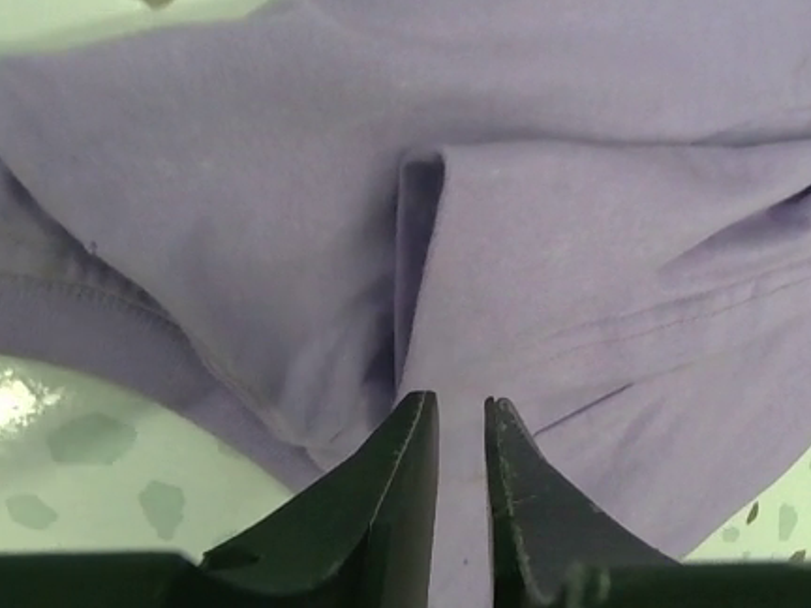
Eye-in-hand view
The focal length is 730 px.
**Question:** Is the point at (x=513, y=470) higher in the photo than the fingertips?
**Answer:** no

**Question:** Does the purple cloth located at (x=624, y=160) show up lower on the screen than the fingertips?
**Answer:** no

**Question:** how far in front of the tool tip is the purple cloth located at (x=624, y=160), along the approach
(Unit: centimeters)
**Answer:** 7.3 centimeters

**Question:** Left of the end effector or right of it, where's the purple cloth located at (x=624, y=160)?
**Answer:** right

